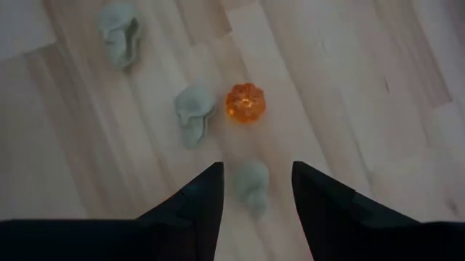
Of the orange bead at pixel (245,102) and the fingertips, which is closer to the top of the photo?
the orange bead at pixel (245,102)
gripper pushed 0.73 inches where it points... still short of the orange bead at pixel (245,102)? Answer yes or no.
yes
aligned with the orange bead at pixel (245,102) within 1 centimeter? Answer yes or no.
no
